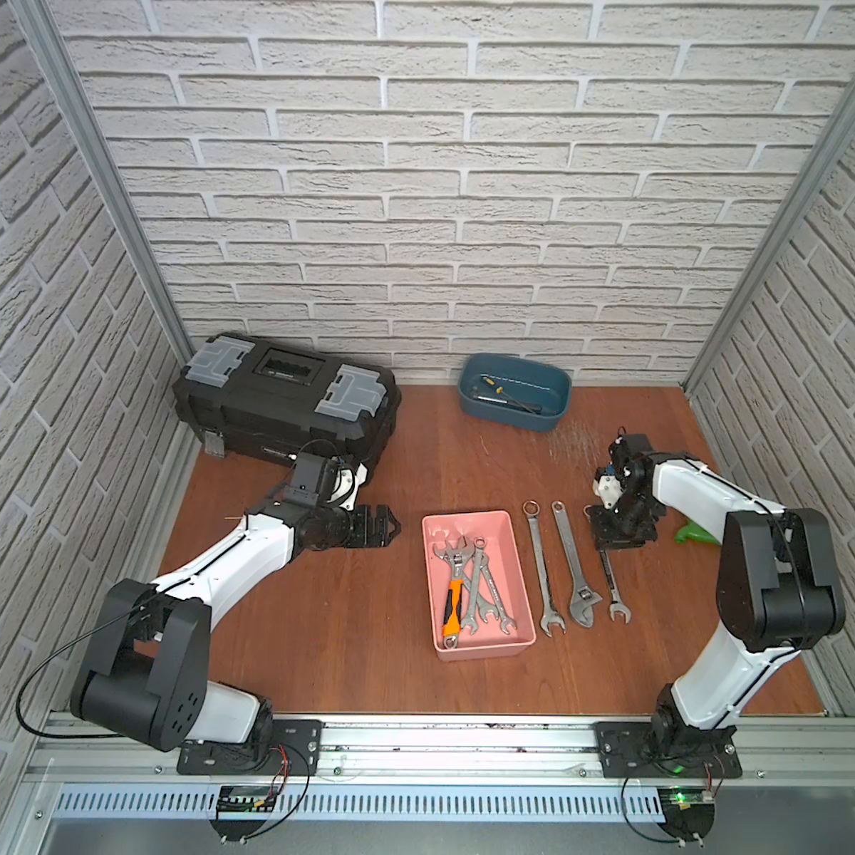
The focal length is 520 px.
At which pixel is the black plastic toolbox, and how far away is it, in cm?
(313, 405), 94.2 cm
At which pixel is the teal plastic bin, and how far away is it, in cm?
(516, 391), 121.0 cm
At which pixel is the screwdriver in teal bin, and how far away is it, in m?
(501, 390), 1.203 m
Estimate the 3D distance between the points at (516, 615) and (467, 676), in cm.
12.9
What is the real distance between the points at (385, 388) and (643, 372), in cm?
65.8
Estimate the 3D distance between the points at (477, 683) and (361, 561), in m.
0.287
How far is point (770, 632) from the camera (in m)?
0.493
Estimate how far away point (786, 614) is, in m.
0.491
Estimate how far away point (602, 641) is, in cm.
86.3
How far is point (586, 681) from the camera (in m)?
0.818
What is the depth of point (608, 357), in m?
1.201
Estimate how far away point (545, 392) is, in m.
1.195
